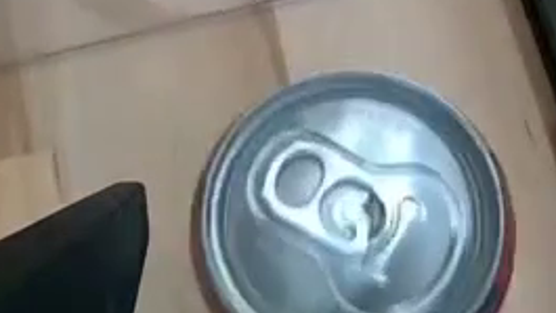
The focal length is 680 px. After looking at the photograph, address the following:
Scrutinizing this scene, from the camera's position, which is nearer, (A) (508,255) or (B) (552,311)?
(A) (508,255)

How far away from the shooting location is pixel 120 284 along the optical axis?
9.6 cm

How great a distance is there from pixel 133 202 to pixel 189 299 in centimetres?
15.0

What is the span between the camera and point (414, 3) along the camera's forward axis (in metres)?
0.261

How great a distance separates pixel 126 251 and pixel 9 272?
0.023 metres

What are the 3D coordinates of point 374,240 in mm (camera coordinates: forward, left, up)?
(120, -17, -14)

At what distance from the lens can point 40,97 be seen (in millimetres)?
268

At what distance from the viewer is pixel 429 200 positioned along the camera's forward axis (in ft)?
0.394

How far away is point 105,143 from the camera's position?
0.261 meters

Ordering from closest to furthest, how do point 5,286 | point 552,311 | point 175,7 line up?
1. point 5,286
2. point 552,311
3. point 175,7

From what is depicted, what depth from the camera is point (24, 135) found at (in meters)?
0.265

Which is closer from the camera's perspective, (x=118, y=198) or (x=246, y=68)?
(x=118, y=198)

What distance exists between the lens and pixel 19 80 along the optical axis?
271mm

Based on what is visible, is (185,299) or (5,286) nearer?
(5,286)

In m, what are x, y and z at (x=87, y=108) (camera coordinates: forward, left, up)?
(0.265, 0.073, 0.019)

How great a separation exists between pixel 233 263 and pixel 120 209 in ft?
0.109

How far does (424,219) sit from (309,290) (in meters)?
0.023

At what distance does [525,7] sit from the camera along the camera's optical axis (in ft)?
0.835

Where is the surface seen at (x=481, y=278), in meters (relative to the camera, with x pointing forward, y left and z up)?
(0.117, -0.035, -0.021)

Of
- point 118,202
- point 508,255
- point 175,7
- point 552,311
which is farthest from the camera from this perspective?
point 175,7

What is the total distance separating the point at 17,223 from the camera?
257 millimetres

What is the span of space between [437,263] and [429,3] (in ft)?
0.541
